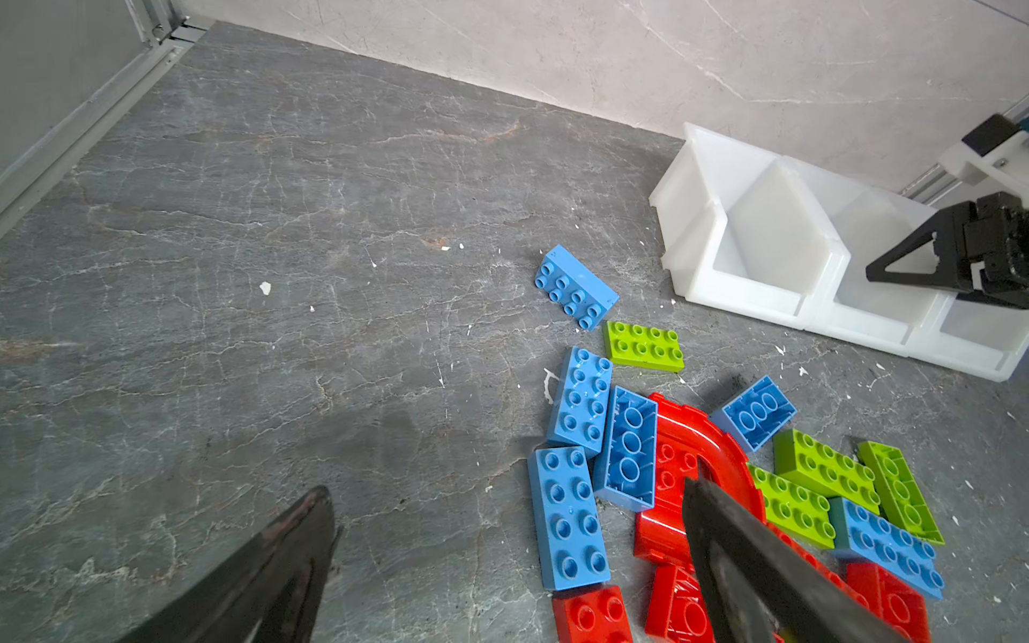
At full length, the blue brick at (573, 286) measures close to 0.061 metres.
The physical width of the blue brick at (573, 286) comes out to 0.035 metres.
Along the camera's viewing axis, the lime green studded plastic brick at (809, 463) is 0.263 metres out.
